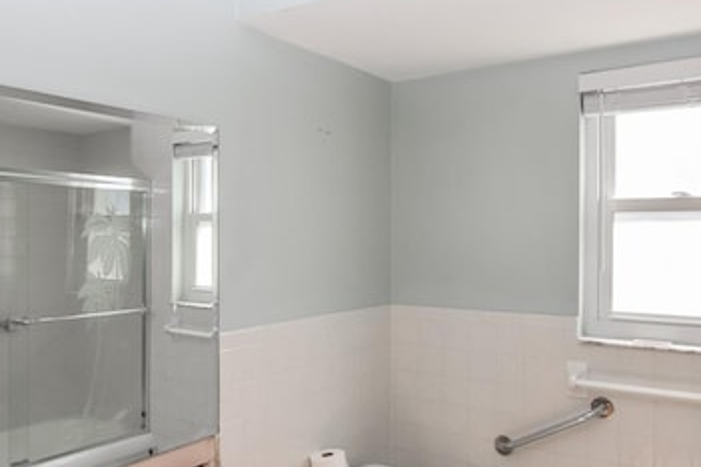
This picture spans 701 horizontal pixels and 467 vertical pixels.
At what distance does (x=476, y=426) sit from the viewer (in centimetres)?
251

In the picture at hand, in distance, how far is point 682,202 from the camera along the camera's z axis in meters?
2.21

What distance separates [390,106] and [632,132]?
3.18ft

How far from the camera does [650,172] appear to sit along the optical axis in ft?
7.48

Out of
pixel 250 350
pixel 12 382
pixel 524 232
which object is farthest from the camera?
pixel 524 232

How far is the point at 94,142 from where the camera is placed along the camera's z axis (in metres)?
1.60

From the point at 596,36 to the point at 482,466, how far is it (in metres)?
1.62

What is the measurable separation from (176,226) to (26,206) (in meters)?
0.42

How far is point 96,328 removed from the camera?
63.7 inches

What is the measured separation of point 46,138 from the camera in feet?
4.90

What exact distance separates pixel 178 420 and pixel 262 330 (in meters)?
0.42

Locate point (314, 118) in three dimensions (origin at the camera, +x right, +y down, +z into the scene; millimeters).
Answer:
(-131, -416, 2350)

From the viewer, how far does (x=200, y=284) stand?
1880mm

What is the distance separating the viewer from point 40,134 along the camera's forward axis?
4.86 ft

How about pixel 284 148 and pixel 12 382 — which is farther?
pixel 284 148

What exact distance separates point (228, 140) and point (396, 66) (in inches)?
33.6

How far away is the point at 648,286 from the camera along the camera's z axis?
2.28 m

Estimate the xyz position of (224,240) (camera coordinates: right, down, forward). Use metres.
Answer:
(-0.38, 0.02, 1.97)

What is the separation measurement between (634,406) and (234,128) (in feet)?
5.30

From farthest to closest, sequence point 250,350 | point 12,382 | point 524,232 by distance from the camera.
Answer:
1. point 524,232
2. point 250,350
3. point 12,382

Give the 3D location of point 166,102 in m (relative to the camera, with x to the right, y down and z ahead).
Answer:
(-0.51, -0.36, 1.79)

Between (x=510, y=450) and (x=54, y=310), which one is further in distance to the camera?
(x=510, y=450)

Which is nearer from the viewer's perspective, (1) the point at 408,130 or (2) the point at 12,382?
(2) the point at 12,382
